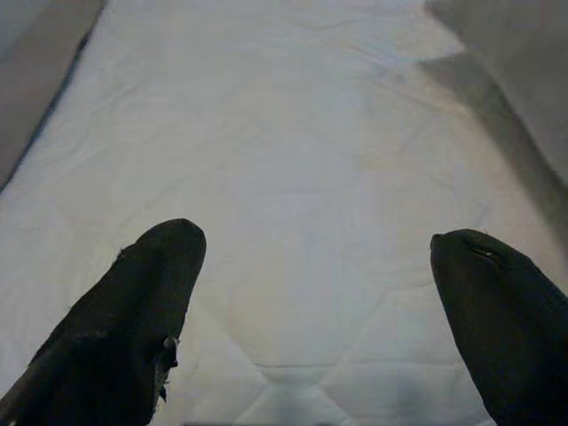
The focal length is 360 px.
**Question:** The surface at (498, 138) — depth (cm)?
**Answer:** 33.6

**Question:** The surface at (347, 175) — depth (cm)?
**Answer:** 34.3

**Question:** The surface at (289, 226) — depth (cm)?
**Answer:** 32.0

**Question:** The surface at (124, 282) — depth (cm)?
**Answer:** 6.8

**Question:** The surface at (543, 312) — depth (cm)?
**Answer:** 6.5

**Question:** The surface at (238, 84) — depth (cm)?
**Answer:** 45.8

